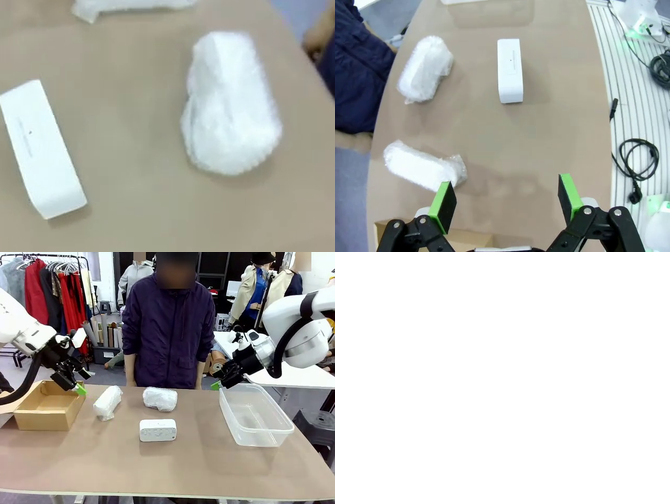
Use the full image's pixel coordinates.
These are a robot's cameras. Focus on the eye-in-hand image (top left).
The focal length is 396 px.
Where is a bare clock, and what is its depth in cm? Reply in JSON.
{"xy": [40, 146], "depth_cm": 36.5}
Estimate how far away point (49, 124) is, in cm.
37.7
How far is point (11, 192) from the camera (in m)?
0.42
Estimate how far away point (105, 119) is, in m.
0.46
